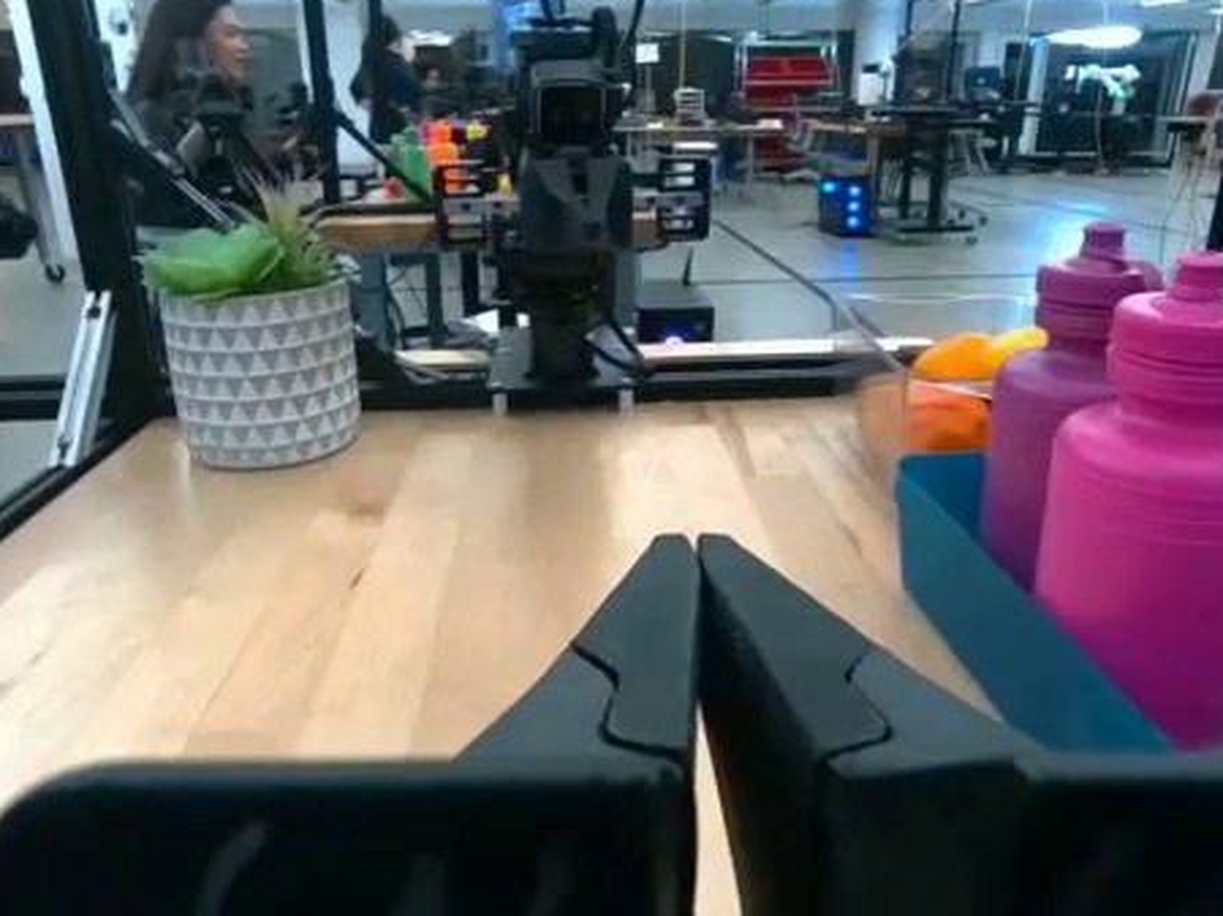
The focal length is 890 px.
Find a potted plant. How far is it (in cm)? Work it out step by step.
Location: (251, 281)
Edge pixels: (235, 227), (289, 463)
Apparent span = sqrt((289 - 235)**2 + (463 - 227)**2) = 242 px
Physical span ~ 17.0 cm
Depth = focal length * physical span / apparent span = 890 * 17.0 / 242 = 62.5 cm
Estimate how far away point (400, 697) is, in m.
0.389
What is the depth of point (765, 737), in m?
0.074
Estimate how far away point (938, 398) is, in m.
0.522
